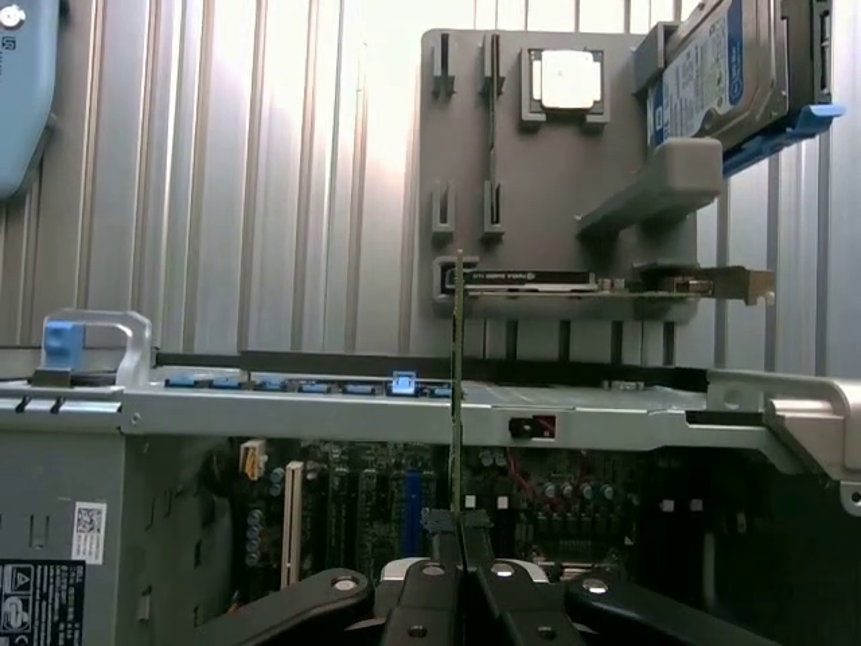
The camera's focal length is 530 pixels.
Q1. Quick check: the square silver processor @ (567, 74) wider than 24 mm?
A1. Yes.

